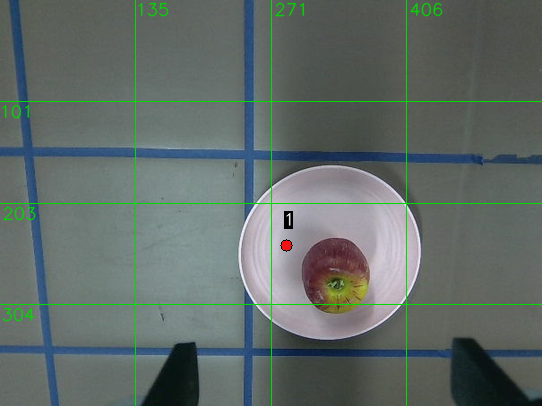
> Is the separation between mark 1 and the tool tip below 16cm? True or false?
false
